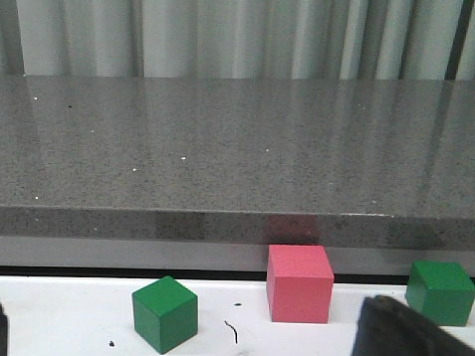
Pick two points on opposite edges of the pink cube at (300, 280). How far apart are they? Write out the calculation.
Physical span ≈ 8.1 cm
Edges: (299, 321), (301, 246)
Apparent span = √((301 − 299)² + (321 − 246)²) = 75 px
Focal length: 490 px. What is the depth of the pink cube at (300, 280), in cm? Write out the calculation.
Depth = focal length × physical span / apparent span = 490 × 8.1 / 75 = 52.9 cm
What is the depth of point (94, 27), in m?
1.066
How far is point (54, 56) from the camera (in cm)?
110.8
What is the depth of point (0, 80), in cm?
107.7
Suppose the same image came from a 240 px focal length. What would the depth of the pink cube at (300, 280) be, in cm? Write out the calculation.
Depth = focal length × physical span / apparent span = 240 × 8.1 / 75 = 25.9 cm
